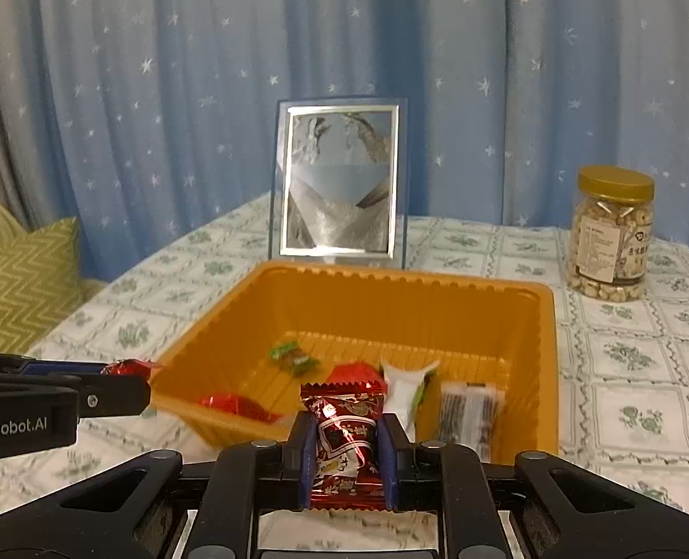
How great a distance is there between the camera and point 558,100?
2.208 ft

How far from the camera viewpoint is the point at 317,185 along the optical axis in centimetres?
56.8

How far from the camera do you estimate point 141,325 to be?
0.49m

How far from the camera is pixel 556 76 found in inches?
25.49

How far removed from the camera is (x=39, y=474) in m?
0.29

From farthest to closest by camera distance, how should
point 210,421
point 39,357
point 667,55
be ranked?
point 667,55
point 39,357
point 210,421

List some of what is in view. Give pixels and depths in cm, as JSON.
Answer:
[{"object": "green zigzag cushion", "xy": [12, 288], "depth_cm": 83.8}, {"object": "dark red foil snack", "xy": [346, 442], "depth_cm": 13.0}]

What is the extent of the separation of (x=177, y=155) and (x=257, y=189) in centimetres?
21.3

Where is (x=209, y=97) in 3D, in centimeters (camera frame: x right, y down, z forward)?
(-27.2, -37.2, 85.9)

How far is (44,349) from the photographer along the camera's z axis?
17.80 inches

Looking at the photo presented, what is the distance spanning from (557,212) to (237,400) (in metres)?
0.66

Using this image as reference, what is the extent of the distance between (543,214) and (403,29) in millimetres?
404

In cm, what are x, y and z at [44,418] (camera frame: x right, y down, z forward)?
(-8.9, 3.9, 11.1)

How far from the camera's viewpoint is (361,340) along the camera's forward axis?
0.43 metres

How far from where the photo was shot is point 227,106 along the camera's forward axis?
856 millimetres

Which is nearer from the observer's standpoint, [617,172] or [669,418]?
[669,418]

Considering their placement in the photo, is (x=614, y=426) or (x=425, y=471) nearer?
(x=425, y=471)

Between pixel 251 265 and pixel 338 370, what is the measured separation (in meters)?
0.32
